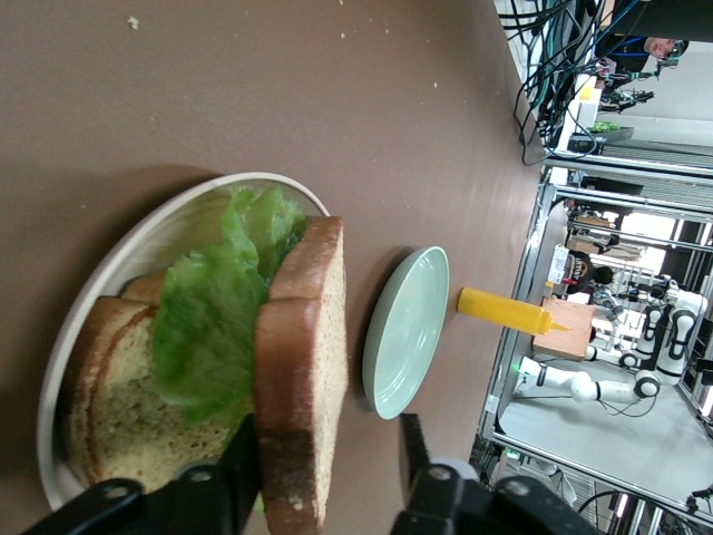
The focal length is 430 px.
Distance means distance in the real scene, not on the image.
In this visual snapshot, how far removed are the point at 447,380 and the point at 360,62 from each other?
2.180 feet

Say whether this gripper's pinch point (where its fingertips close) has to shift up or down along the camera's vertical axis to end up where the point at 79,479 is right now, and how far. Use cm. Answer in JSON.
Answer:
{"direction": "down", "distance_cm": 2.3}

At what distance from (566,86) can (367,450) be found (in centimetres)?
98.0

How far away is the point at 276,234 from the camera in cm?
20.5

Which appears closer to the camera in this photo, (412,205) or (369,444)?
(412,205)

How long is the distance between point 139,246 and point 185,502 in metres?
0.113

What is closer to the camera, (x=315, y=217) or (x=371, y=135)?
(x=315, y=217)

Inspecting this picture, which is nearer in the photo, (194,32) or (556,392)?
(194,32)

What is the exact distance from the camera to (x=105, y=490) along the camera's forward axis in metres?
0.105

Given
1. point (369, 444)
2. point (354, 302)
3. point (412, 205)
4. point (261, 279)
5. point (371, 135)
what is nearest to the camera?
point (261, 279)

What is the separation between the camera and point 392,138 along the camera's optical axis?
1.268ft

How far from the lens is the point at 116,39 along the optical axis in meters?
0.163

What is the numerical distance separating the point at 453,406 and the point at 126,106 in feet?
3.051

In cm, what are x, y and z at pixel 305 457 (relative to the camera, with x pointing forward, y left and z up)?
(13.0, 1.6, -5.6)

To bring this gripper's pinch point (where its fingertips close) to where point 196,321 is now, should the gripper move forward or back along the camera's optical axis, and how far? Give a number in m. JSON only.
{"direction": "forward", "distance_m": 0.019}

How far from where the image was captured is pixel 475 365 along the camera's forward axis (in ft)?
3.573

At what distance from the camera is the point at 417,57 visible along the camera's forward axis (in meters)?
0.390

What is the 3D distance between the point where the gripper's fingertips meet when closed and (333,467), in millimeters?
312

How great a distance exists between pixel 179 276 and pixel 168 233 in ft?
0.073

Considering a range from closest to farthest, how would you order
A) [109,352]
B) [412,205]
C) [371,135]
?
[109,352] < [371,135] < [412,205]

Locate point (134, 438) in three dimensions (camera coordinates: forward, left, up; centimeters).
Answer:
(18.4, 9.7, -7.1)

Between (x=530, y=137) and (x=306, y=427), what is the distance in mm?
1046

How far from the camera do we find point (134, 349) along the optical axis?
0.173m

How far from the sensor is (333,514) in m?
0.476

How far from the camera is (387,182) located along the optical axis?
1.301 ft

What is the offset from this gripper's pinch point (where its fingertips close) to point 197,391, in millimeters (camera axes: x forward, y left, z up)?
(22, 60, 10)

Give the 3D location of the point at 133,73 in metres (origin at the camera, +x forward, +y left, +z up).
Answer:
(0.172, 0.091, 0.080)
